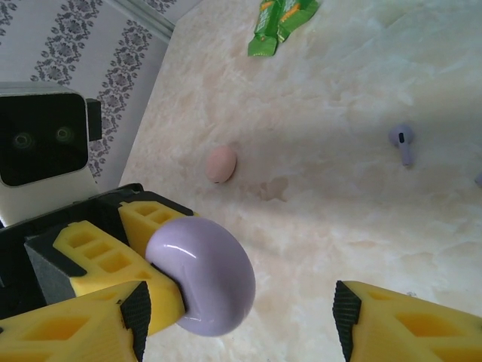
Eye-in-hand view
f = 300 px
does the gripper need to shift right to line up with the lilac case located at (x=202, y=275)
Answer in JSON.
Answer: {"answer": false}
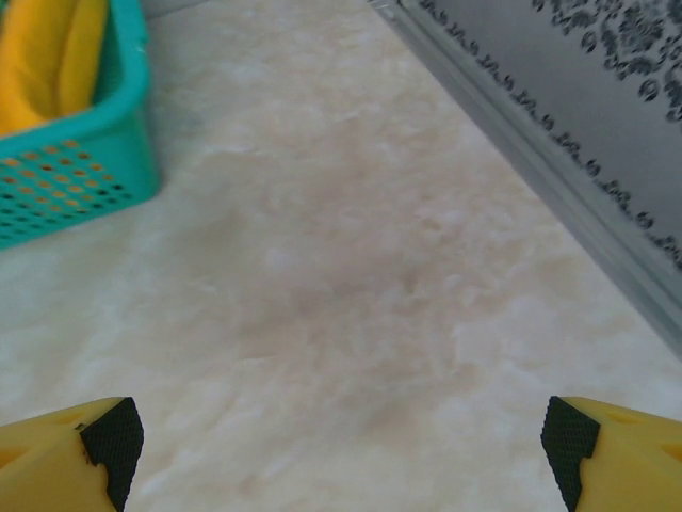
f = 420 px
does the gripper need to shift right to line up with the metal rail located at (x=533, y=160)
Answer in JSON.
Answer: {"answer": true}
